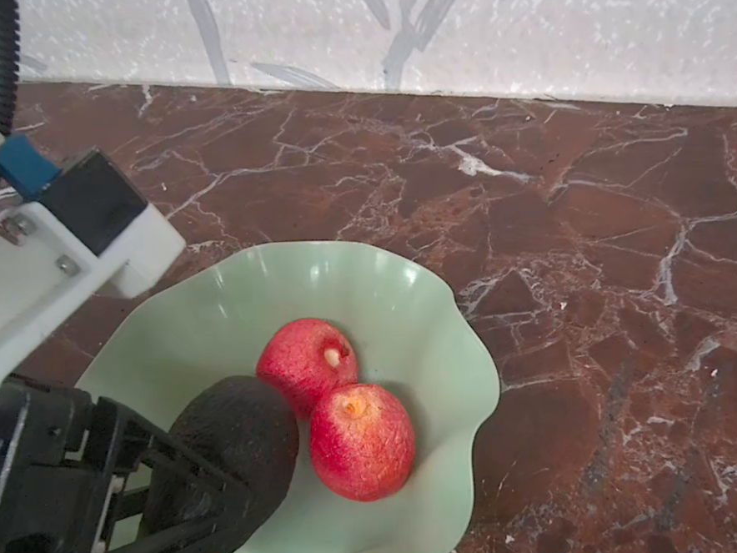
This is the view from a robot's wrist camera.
Check whether the distance from the camera to the avocado near (237, 419) is below 400 mm. Return a boolean.
=> True
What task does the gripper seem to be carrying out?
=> It seems to be picking up or placing a dark, avocado-like item at the green bowl.
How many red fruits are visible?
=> There are two red fruits.
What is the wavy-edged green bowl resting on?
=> A brown marble-patterned surface
Pixel (282, 422) and the bowl near (341, 285): which one is nearer to the camera?
=> Pixel (282, 422).
